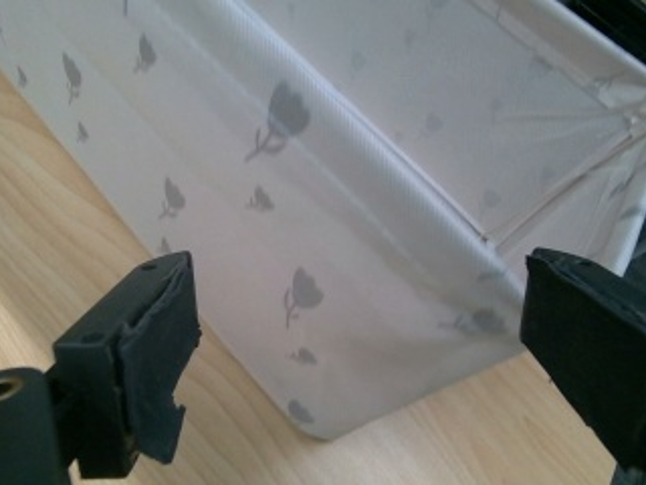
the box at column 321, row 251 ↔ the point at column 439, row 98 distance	29.4cm
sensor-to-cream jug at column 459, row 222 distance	Not visible
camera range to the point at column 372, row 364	19.4cm
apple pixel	Apple not visible
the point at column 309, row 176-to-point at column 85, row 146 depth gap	12.9cm
